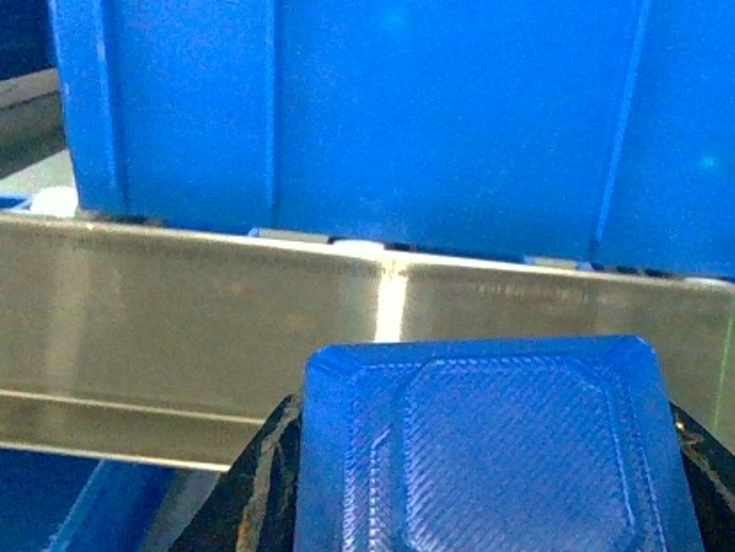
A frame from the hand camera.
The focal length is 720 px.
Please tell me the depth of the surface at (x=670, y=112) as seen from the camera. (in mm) ~269 mm.
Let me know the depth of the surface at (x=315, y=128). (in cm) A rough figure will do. ~29 cm.
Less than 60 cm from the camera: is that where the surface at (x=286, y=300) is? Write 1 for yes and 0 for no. 1
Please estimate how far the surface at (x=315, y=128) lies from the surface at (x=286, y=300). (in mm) ~73 mm.
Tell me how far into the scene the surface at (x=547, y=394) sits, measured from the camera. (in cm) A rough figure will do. ~8 cm.
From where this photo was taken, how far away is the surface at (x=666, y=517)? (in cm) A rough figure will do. ~7 cm.
